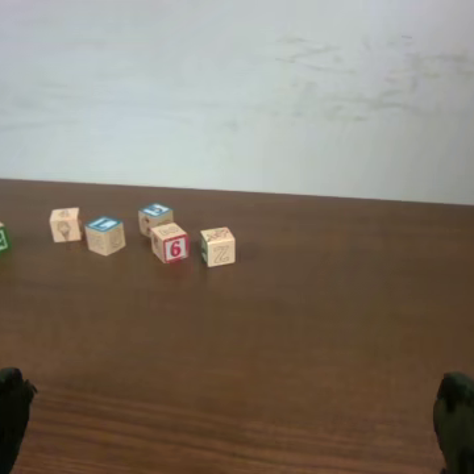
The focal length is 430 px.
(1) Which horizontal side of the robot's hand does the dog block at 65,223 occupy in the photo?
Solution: left
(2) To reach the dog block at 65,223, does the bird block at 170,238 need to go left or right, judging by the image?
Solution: left
